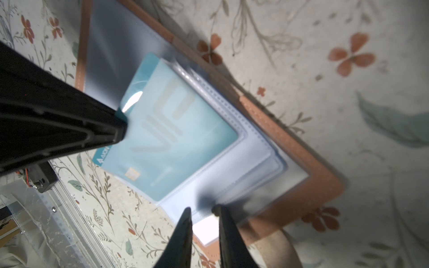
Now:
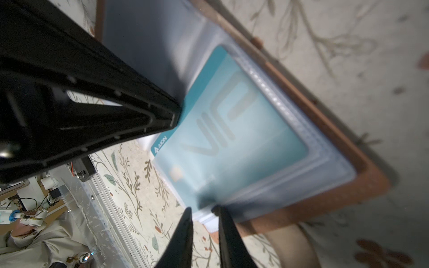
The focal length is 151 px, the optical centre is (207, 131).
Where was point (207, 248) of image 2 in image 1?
hidden
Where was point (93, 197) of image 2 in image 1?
[55, 209]
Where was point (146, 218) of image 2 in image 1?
[119, 222]
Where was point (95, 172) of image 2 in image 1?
[57, 179]
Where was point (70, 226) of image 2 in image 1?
[24, 251]
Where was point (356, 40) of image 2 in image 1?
[288, 38]
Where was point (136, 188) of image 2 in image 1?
[106, 190]
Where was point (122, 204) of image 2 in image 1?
[90, 211]
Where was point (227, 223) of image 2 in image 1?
on the gripper
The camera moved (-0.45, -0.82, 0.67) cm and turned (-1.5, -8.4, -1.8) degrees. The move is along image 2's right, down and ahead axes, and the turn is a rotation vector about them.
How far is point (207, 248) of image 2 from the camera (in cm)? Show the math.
In image 1: hidden, so can't triangulate
Estimated depth ≈ 12.6 cm
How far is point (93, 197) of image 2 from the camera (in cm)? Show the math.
In image 1: (55, 209)
Lens distortion: small, but non-square pixels can throw off triangulation
Estimated depth ≈ 28.0 cm
